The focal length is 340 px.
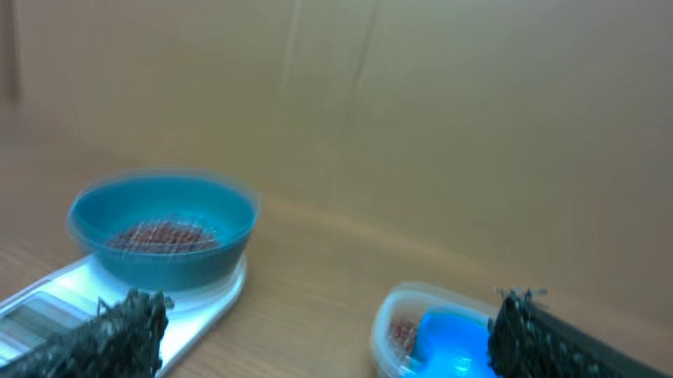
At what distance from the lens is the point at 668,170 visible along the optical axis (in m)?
0.49

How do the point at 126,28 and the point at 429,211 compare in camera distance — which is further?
the point at 126,28

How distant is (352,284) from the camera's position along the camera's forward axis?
0.46m

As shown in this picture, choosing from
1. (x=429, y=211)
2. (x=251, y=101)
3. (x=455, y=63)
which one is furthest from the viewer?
(x=251, y=101)

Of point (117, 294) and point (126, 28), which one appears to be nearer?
point (117, 294)

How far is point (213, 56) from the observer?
25.97 inches

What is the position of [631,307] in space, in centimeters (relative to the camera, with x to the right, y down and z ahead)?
(49.1, 19.8, 55.7)

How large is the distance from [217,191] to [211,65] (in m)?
0.36

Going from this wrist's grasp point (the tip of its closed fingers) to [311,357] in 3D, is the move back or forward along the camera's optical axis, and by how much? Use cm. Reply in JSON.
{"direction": "forward", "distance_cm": 24.1}

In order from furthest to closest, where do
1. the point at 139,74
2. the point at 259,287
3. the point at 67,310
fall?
the point at 139,74
the point at 259,287
the point at 67,310

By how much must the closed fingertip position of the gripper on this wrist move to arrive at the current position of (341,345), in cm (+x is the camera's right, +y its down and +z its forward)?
(0.8, 13.3, 26.4)

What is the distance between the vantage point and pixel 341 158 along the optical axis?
0.64 metres

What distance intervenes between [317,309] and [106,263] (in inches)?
8.82

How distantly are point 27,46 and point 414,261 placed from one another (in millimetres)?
990

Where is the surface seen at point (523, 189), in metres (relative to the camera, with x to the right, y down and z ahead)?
(0.313, 0.004, 0.560)

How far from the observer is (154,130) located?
29.35 inches

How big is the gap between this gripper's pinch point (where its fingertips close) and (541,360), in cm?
5.1

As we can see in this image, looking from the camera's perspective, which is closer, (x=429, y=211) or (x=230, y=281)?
(x=230, y=281)

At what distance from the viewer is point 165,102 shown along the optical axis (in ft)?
2.36

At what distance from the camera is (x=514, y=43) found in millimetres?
510

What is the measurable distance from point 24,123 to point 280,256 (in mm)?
698

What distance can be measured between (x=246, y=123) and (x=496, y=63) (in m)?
0.46

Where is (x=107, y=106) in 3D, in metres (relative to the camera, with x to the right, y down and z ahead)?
(-0.512, -0.184, 0.767)

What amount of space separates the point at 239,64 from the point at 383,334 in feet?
1.83

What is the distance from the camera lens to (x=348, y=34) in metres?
0.58

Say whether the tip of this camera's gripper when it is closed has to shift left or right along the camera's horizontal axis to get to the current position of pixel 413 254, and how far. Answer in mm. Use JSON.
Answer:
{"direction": "right", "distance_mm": 136}

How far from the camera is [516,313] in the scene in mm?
87
